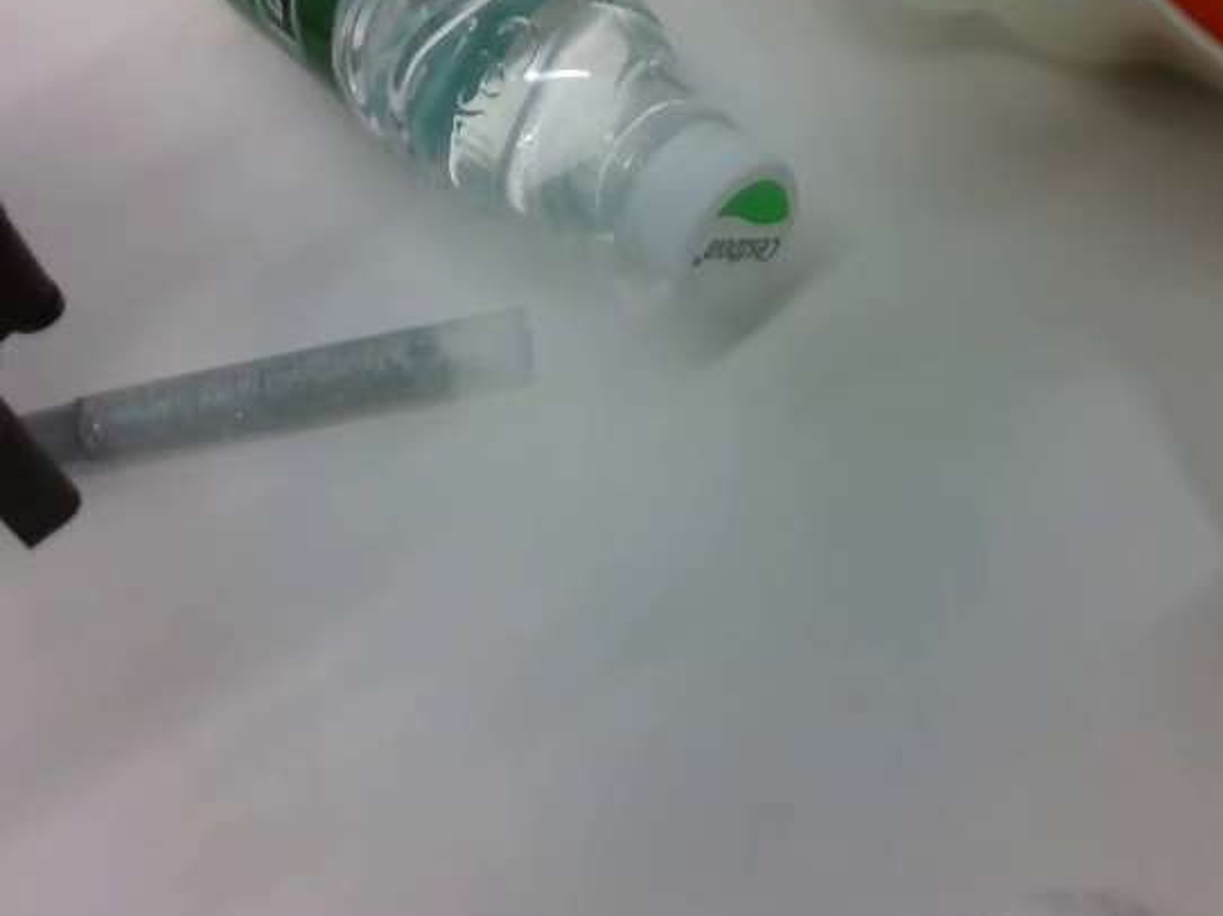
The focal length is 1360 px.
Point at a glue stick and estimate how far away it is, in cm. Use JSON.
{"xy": [294, 386], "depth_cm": 29.7}
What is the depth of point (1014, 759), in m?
0.231
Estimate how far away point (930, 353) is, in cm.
27.3
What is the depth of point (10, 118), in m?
0.376
